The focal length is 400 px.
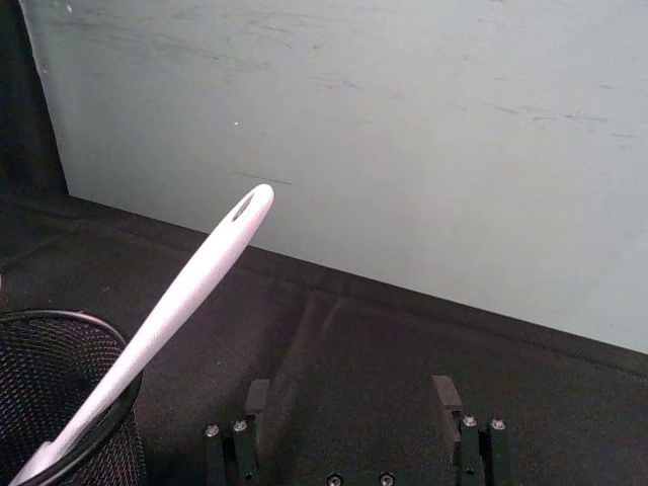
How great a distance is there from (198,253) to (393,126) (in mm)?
534

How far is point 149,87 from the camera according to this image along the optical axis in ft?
2.290

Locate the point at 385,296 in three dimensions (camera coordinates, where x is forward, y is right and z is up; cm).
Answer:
(37.4, 5.8, -4.9)

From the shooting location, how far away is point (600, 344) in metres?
0.352

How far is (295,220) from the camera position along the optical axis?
745 millimetres

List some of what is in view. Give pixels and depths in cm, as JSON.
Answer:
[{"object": "spoon", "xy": [193, 285], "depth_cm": 12.4}]

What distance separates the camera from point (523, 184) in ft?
1.936

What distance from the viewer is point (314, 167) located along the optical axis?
0.681 m

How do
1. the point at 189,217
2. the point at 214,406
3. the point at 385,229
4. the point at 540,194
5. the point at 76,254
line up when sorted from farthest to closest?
1. the point at 189,217
2. the point at 385,229
3. the point at 540,194
4. the point at 76,254
5. the point at 214,406

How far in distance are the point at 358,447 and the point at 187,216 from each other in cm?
65.9

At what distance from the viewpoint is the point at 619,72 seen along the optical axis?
0.489 meters

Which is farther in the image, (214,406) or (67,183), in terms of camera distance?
(67,183)

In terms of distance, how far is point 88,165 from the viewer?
82.3 cm

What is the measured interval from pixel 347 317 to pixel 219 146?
48.7 cm

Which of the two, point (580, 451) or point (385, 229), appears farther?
point (385, 229)

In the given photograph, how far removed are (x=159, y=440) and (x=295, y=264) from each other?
0.195 metres

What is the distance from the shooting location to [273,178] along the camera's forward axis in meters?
0.714

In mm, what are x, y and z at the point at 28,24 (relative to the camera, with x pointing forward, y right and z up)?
(697, -520, 385)
